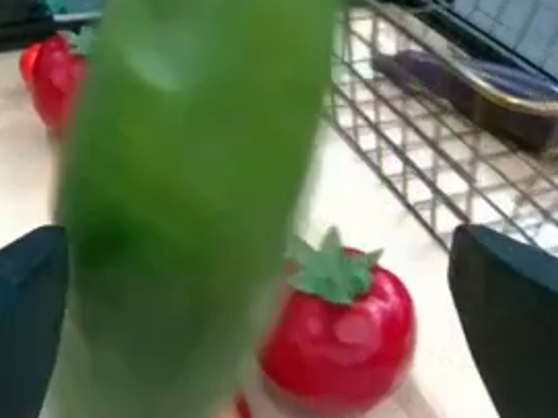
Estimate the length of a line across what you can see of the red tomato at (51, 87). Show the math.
Real size ≈ 5.8 cm
Opposite edges: (41, 121), (68, 34)
Size in the image = √((68 − 41)² + (121 − 34)²) = 91 px
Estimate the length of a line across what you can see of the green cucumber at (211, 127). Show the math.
Real size ≈ 4.1 cm
Opposite edges: (76, 97), (311, 150)
Size in the image = √((311 − 76)² + (150 − 97)²) = 241 px
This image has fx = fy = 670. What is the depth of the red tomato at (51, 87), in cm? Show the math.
Depth = focal length × real size ÷ size in the image = 670 × 5.8 ÷ 91 = 42.7 cm
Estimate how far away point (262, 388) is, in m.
0.30
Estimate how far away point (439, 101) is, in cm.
50.0
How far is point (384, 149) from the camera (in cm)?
45.1
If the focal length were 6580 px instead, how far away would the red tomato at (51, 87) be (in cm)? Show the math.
Depth = focal length × real size ÷ size in the image = 6580 × 5.8 ÷ 91 = 419.4 cm
